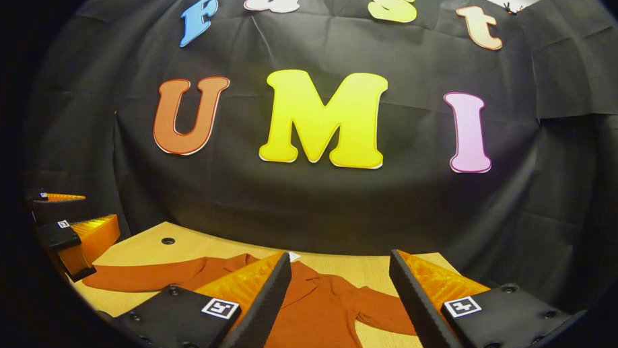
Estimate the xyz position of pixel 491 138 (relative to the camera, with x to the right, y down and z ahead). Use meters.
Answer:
(0.633, -0.132, 0.551)

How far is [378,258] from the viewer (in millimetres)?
676

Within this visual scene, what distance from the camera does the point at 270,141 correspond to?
24.52 inches

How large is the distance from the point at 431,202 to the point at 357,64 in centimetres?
56.2

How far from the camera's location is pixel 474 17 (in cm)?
52.3

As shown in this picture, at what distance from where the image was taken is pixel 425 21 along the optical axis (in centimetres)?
57.4

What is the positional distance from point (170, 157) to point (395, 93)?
0.801 meters

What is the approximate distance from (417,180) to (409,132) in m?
0.164

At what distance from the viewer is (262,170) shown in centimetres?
63.5

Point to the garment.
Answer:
(313, 328)

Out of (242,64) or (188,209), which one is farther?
(188,209)

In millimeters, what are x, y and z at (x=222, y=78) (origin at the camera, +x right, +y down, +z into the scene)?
(-306, -354, 626)

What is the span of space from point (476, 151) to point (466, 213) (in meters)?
0.257

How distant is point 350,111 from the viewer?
0.591 m

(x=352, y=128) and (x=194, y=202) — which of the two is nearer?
(x=352, y=128)

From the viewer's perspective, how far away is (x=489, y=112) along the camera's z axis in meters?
0.549

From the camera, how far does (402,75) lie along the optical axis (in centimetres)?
58.7
